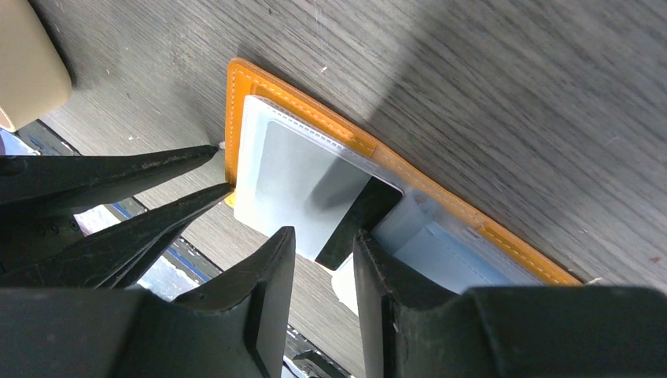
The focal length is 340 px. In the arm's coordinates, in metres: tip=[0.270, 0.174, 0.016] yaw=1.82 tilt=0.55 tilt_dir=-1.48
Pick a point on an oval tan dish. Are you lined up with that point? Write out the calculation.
Oval tan dish: pixel (35, 83)
Going straight down, the gripper lands at: (328, 227)
Gap right in the image ≈ -0.182 m
Gap up in the image ≈ 0.029 m
Image right, in the arm's axes = (cos(yaw), sin(yaw)) = (cos(1.82), sin(1.82)) = (-0.247, 0.969)
Image up, in the arm's axes = (-sin(yaw), cos(yaw)) = (-0.969, -0.247)
Move = gap right × image right + gap up × image up = -0.182 × (-0.247, 0.969) + 0.029 × (-0.969, -0.247) = (0.017, -0.184) m
Target = tip + move = (0.270, 0.174) + (0.017, -0.184) = (0.287, -0.010) m
Distance to move = √(0.017² + (-0.184)²) = 0.185 m
Lined up (within 0.02 m)? 0.185 ≥ 0.02, so no
